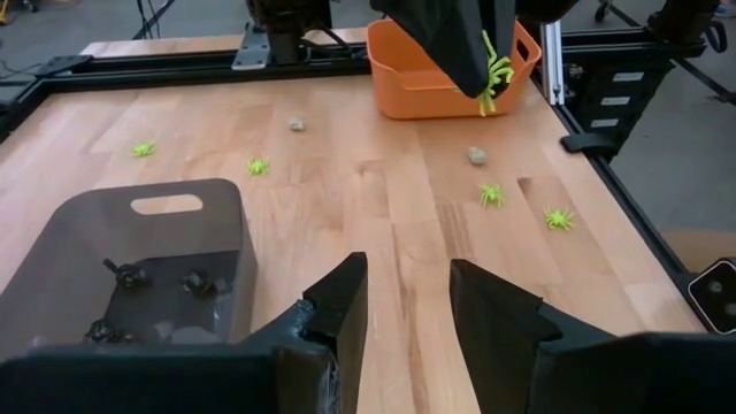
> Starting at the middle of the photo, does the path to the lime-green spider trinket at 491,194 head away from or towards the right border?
towards
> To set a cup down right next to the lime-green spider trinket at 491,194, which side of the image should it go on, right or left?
right
